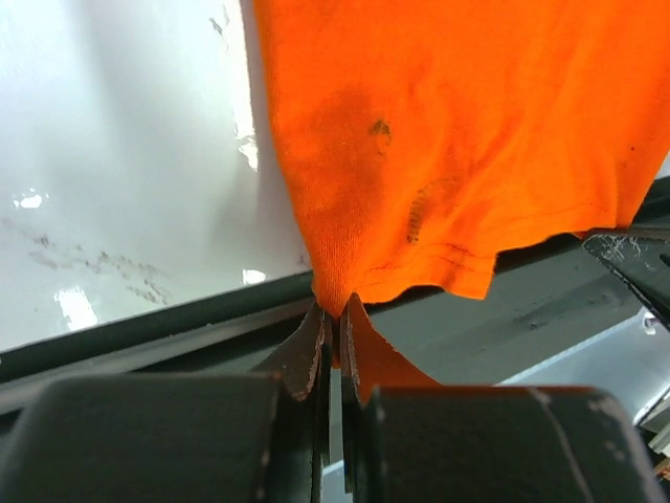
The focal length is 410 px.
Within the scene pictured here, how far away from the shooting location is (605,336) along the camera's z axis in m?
0.364

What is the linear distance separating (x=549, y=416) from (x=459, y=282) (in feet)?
0.496

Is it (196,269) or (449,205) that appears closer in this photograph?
(196,269)

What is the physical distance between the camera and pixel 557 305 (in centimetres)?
27.5

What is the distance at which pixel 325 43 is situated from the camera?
10.9 cm

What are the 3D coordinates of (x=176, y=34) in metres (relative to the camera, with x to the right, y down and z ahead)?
(-0.037, -0.050, 0.092)

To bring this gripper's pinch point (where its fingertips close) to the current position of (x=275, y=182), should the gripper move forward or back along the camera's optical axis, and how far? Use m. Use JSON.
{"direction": "back", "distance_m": 0.023}

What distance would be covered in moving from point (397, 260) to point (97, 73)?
4.34 inches

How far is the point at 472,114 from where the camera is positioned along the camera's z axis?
0.475 ft

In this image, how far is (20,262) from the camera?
0.103 metres

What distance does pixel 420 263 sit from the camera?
167 millimetres

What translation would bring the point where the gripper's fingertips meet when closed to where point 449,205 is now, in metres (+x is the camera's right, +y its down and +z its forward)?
(0.044, -0.037, 0.010)

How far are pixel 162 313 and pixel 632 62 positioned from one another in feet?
0.701

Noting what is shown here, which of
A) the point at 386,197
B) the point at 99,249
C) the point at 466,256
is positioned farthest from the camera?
the point at 466,256

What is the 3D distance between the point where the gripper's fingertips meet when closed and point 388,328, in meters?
0.055

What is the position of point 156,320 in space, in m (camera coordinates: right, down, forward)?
(-0.060, 0.022, 0.134)

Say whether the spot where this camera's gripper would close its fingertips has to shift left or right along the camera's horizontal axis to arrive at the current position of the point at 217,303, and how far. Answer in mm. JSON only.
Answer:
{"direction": "left", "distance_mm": 41}

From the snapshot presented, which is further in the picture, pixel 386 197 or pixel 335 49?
pixel 386 197

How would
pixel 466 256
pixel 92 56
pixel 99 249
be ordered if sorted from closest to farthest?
pixel 92 56
pixel 99 249
pixel 466 256

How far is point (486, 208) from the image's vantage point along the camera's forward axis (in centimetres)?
17.1

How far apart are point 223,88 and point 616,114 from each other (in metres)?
0.179

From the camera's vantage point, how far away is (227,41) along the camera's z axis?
98 mm

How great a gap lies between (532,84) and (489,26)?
0.110 ft

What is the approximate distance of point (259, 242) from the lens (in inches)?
5.32

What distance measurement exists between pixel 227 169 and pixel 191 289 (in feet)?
0.140

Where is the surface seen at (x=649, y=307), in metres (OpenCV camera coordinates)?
(0.166, 0.029, 0.218)
